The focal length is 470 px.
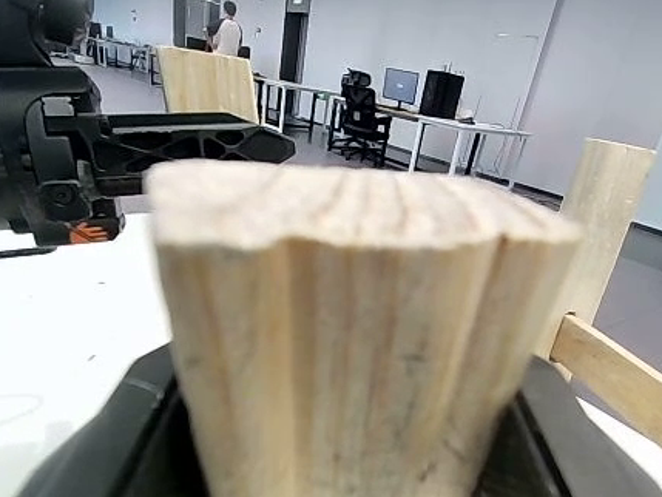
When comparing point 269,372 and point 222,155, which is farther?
point 222,155

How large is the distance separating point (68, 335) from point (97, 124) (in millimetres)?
264

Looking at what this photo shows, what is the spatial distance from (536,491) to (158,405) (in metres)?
0.051

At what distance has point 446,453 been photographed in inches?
2.52

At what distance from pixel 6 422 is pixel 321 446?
0.311m

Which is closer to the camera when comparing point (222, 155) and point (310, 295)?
point (310, 295)

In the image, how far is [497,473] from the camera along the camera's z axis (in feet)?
0.214

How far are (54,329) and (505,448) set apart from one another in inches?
16.10

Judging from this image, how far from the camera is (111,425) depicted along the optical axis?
0.197 ft

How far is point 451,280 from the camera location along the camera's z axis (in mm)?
54

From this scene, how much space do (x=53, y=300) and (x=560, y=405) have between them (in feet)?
1.509

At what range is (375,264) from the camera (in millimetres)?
53

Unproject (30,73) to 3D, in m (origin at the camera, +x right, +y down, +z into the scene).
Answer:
(-0.106, -0.061, 0.179)

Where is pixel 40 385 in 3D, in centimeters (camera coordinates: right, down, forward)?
(-19.9, 9.4, 32.2)

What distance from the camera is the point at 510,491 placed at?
0.062 m

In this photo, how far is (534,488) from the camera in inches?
2.19

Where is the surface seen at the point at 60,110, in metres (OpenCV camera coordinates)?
(-0.093, -0.047, 0.174)

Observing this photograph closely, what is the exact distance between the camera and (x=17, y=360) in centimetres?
34.2

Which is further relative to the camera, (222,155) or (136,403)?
(222,155)

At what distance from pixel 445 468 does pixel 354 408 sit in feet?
0.064

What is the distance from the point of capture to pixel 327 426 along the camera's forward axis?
0.060 meters
